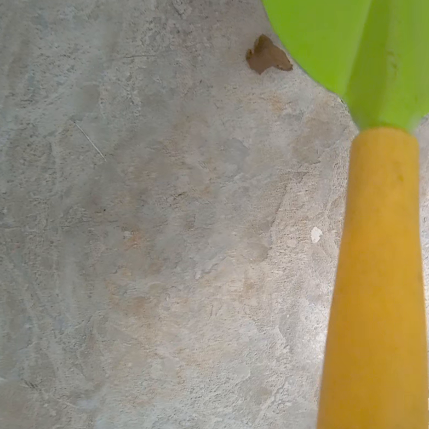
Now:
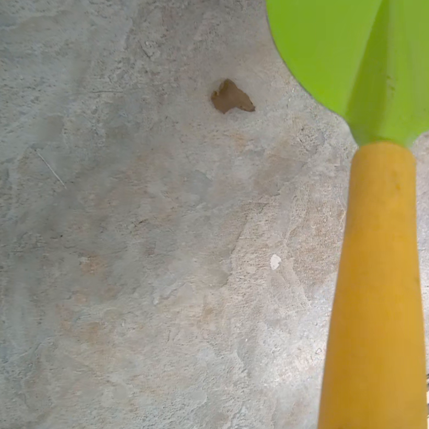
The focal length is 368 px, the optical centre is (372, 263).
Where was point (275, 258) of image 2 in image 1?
[316, 231]
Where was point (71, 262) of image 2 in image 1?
[115, 236]
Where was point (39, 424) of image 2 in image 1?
[96, 393]
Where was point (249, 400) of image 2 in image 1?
[293, 376]
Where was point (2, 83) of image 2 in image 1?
[38, 52]
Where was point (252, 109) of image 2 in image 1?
[289, 68]
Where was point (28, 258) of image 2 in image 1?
[75, 232]
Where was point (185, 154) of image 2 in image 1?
[221, 121]
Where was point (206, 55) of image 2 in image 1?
[239, 9]
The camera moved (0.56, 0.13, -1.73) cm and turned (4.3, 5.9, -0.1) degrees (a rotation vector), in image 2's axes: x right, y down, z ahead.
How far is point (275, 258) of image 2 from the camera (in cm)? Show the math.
Same point in image 1: (316, 231)
Lens distortion: small
Without the rotation = (316, 231) rotated by (-4.3, -5.9, 0.1) degrees = (277, 258)
Disparity in x = 277 - 275 = 2 px, too small to triangulate
Estimated depth ≈ 24.0 cm
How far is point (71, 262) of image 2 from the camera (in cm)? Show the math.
Same point in image 1: (115, 236)
Lens distortion: small
Without the rotation = (115, 236) rotated by (-4.3, -5.9, 0.1) degrees = (55, 262)
Disparity in x = 55 - 71 = -16 px
Pixels from centre = 55 - 372 = -317 px
Depth = (focal length · move right - pixels from centre · move ahead) / disparity = (368 · 0.56 - (-317) · (-1.73)) / (-16) = (206.08 - 548.41) / (-16) = -342.33 / (-16) = 21.4 cm
